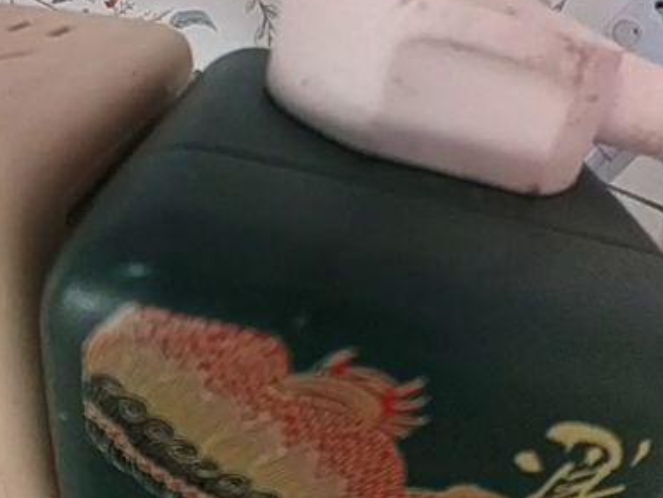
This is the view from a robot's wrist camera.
The distance between the lens and the spot at <111, 40> is 6.6 centimetres.
Measured from the camera, the spot at <526, 419> is 4.0 centimetres away.
Ranking the spot at <653, 216> and the spot at <357, 145> by depth, the farther comes out as the spot at <653, 216>.
The distance from the camera to the spot at <660, 81> is 5.9 centimetres.
From where the picture was taken, the spot at <90, 359> is about 3.6 centimetres away.
Measured from the camera, the spot at <563, 288> is 4.2 centimetres away.
The estimated distance from the spot at <357, 145> to the spot at <563, 288> is 2.1 centimetres.
